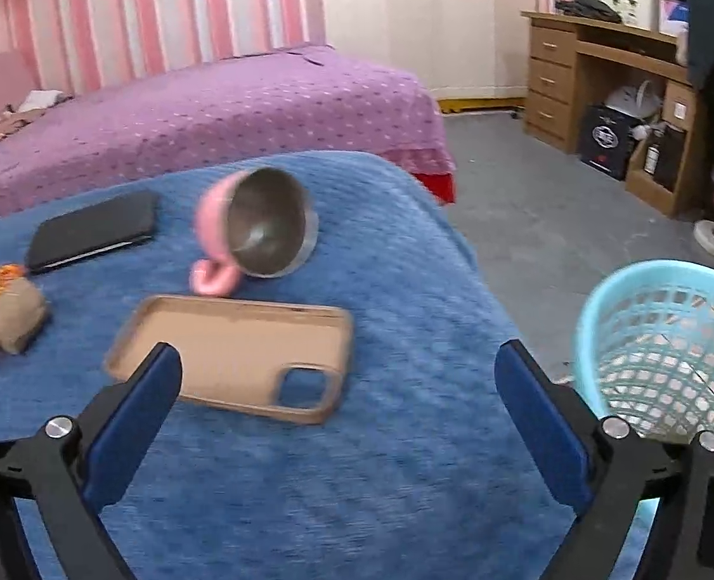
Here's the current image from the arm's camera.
Which one is more in the foreground, the blue fleece blanket at (272, 499) or the orange wrapper at (2, 310)?
Answer: blue fleece blanket
Pixel (318, 3) and the blue fleece blanket at (272, 499): distance? I need it in cm. Leave out the unit.
Answer: 253.4
i need the depth for pixel (122, 94)
I need it in cm. Leave out the unit.
Answer: 147.0
